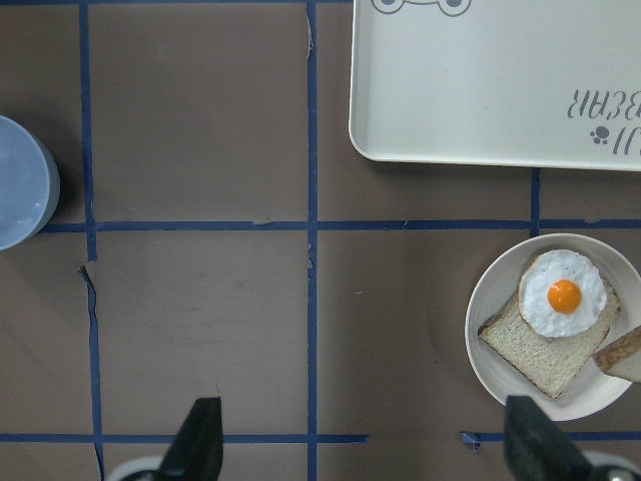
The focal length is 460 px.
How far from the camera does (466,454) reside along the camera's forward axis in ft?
1.716

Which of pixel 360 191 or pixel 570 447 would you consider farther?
pixel 360 191

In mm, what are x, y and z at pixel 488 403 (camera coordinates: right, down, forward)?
(184, 180, 519)

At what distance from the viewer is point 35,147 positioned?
0.450 meters

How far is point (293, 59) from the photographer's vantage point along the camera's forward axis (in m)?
0.493

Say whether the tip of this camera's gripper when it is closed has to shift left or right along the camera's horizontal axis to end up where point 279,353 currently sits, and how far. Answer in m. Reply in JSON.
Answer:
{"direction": "left", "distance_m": 0.060}

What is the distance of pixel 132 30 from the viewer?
0.491m

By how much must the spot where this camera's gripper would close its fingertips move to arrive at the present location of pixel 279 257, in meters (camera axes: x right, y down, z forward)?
(-0.060, -0.041, 0.347)

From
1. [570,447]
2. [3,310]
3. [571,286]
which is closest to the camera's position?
[570,447]

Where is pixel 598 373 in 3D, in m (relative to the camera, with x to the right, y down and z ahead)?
(0.301, 0.143, 0.506)

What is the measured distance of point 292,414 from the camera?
0.520 m

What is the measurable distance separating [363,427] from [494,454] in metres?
0.152

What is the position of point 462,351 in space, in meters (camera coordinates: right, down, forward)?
(0.154, 0.121, 0.515)

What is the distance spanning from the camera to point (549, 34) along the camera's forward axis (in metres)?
0.490

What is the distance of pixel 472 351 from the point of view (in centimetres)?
49.0

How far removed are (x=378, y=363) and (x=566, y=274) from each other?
0.719 feet

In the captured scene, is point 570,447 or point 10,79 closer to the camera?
point 570,447

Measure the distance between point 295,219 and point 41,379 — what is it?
13.22 inches

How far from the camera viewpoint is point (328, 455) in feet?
1.715

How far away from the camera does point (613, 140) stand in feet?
1.633

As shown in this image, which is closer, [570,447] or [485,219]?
[570,447]

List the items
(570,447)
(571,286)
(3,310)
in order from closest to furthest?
(570,447)
(571,286)
(3,310)

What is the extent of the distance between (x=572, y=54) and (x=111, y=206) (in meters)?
0.519

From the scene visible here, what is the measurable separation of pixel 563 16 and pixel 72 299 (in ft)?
1.999

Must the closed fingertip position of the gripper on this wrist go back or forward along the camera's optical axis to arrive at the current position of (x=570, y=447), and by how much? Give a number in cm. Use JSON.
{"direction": "back", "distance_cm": 4.6}

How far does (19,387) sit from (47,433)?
0.199 feet

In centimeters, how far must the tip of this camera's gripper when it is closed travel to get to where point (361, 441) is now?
39.9
